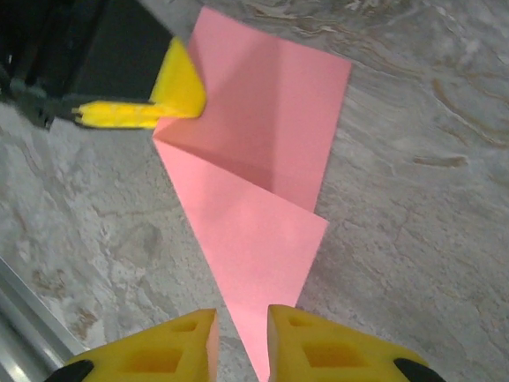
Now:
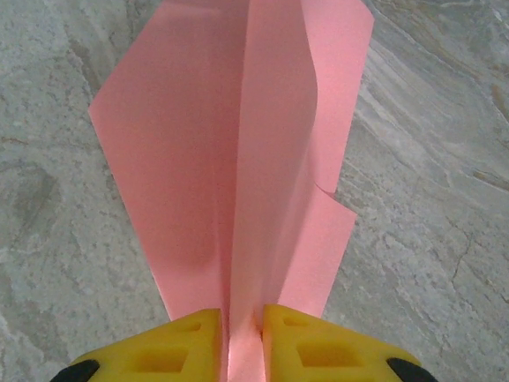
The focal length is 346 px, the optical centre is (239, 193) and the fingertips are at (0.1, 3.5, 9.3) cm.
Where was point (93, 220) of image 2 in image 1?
[178, 246]
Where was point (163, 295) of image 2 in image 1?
[216, 279]
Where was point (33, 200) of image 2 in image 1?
[150, 242]
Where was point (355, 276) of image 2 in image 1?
[324, 252]
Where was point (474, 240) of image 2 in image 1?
[412, 211]
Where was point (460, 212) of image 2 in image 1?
[402, 192]
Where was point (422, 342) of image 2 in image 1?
[372, 287]
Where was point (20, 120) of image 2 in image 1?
[137, 201]
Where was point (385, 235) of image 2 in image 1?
[343, 221]
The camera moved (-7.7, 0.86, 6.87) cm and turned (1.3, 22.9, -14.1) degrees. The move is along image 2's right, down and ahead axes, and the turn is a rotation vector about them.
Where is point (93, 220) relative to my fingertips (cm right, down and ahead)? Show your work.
Same point in image 1: (178, 246)
Lens distortion: small
With the camera's turn undone = (178, 246) rotated by (-1.3, -22.9, 14.1) degrees = (1, 226)
Disparity in x = 1 - 93 = -92 px
Pixels from centre = 1 - 239 = -238 px
Depth = (focal length · move right - pixels from centre · move ahead) / disparity = (346 · (-7.7) - (-238) · 6.87) / (-92) = (-2664.2 - (-1635.06)) / (-92) = -1029.14 / (-92) = 11.2 cm
Right of the camera = (x - centre x) · depth / focal length = (93 - 239) · 11.2 / 346 = -4.7 cm
Down from the camera = (y - centre y) · depth / focal length = (220 - 193) · 11.2 / 346 = 0.9 cm
From the fingertips = (right, down, depth) - fingertips = (-4.7, 0.9, 11.2) - (0.1, 3.5, 9.3) = (-4.8, -2.6, 1.9) cm
If I closed now, would that point be between the fingertips? no
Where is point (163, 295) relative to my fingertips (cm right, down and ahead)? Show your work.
Same point in image 1: (216, 279)
Lens distortion: small
With the camera's turn undone = (216, 279) rotated by (-1.3, -22.9, 14.1) degrees = (40, 271)
Disparity in x = 40 - 163 = -123 px
Pixels from centre = 40 - 239 = -199 px
Depth = (focal length · move right - pixels from centre · move ahead) / disparity = (346 · (-7.7) - (-199) · 6.87) / (-123) = (-2664.2 - (-1367.13)) / (-123) = -1297.07 / (-123) = 10.5 cm
Right of the camera = (x - centre x) · depth / focal length = (163 - 239) · 10.5 / 346 = -2.3 cm
Down from the camera = (y - centre y) · depth / focal length = (295 - 193) · 10.5 / 346 = 3.1 cm
From the fingertips = (right, down, depth) - fingertips = (-2.3, 3.1, 10.5) - (0.1, 3.5, 9.3) = (-2.4, -0.4, 1.2) cm
If I closed now, would that point be between the fingertips? maybe
